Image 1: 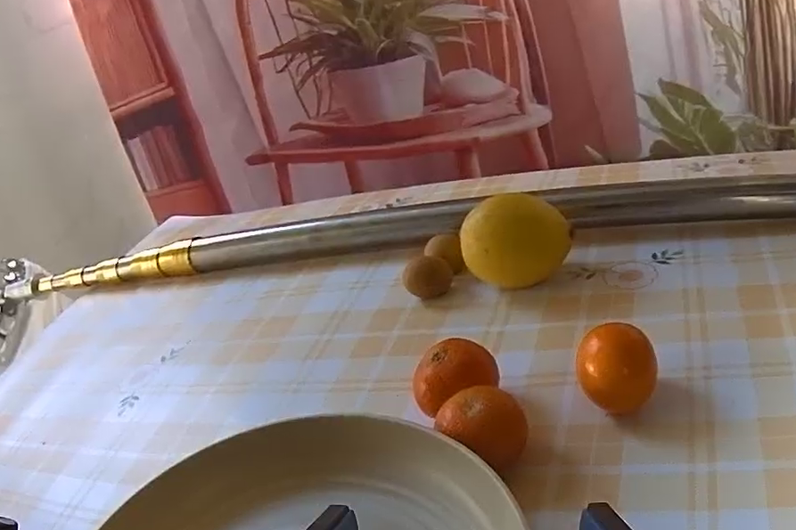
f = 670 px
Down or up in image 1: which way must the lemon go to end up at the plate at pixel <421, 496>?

down

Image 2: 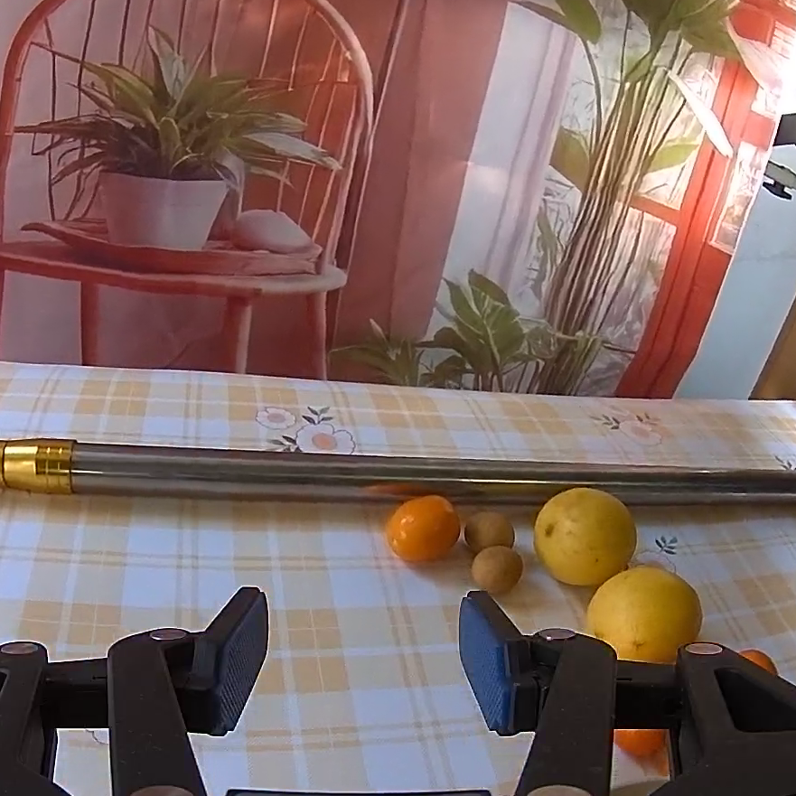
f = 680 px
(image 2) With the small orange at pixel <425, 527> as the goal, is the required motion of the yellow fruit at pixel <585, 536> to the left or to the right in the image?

left

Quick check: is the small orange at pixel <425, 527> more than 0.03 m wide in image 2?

yes

